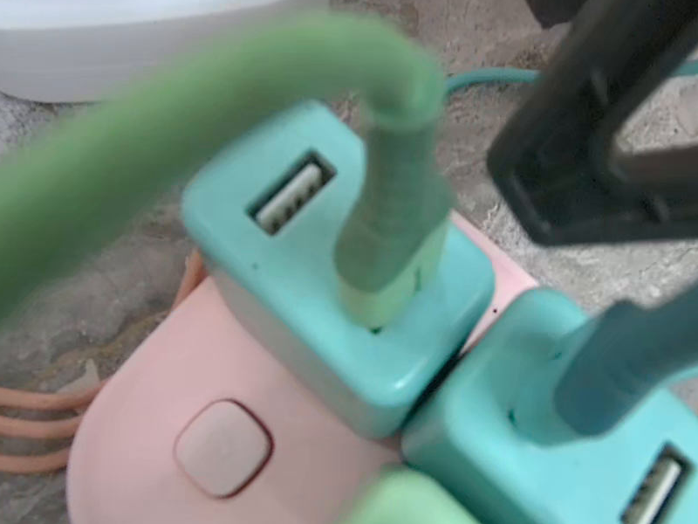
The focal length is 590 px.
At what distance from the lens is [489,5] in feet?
0.630

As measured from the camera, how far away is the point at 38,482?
0.142 meters

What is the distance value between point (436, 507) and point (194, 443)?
0.177 feet

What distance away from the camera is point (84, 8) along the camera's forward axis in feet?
0.478

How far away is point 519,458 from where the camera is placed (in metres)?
0.072

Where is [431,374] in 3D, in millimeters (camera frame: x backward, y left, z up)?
(-79, -12, -14)

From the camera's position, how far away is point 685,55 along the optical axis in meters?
0.057

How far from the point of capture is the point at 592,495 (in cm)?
7.1

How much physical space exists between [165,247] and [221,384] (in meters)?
0.060

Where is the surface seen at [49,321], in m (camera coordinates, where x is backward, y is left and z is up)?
(-0.154, 0.069, -0.014)

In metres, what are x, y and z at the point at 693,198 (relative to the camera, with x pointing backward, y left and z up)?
(-0.065, -0.041, 0.007)

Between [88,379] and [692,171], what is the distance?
13.7 centimetres

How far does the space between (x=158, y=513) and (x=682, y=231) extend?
0.318ft

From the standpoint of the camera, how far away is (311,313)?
0.078m

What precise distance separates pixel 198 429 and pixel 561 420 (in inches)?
2.71

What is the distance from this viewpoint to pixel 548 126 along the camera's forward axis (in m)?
0.068

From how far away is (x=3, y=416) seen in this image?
0.481ft
